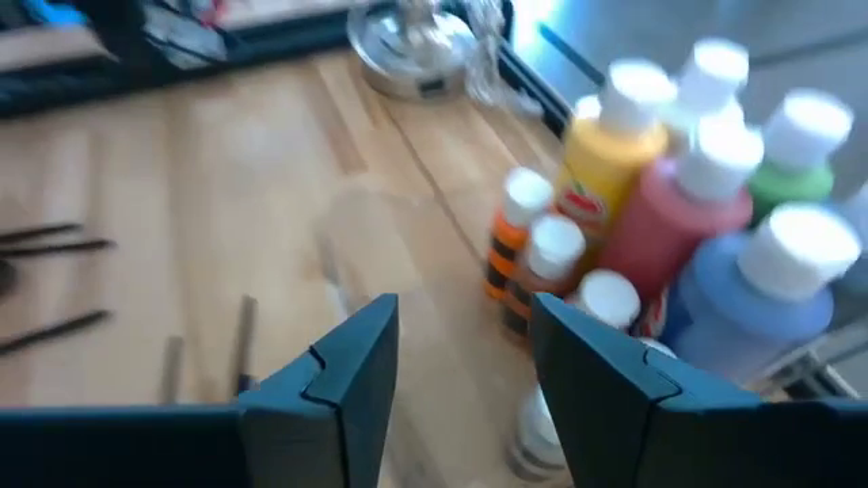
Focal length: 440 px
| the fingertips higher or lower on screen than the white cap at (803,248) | lower |
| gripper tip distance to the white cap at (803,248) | 12.0 centimeters |
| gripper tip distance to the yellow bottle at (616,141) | 15.1 centimeters |
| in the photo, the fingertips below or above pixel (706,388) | above |
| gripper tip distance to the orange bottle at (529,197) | 15.0 centimeters |
